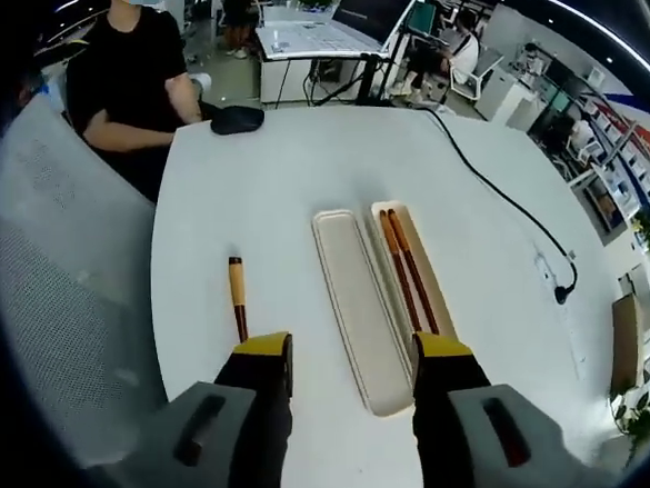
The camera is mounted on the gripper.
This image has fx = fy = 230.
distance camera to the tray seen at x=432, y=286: 0.240 meters.
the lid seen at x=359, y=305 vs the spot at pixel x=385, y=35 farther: The spot at pixel x=385, y=35.
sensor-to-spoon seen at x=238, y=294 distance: 0.228 meters.
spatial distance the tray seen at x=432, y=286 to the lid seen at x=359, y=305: 0.085 meters.
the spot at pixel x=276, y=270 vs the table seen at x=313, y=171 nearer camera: The spot at pixel x=276, y=270.
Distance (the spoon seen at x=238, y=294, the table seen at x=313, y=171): 0.205 meters.
